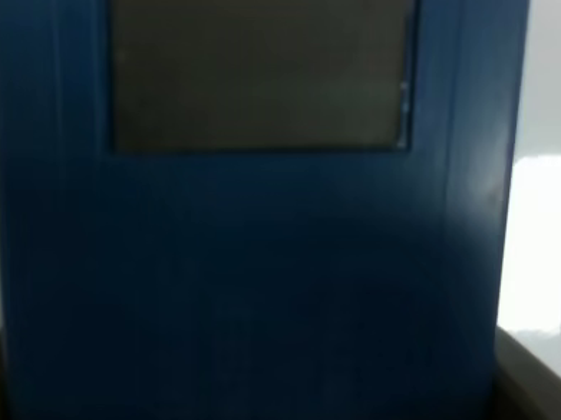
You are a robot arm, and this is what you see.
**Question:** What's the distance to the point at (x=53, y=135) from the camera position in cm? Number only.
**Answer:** 8.8

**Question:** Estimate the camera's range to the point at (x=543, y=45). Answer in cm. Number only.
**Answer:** 13.9

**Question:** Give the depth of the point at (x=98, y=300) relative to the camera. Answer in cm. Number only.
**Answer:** 9.2

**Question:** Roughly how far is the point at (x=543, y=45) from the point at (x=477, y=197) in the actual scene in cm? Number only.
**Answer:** 5.4

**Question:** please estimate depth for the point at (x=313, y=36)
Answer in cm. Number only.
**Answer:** 8.9

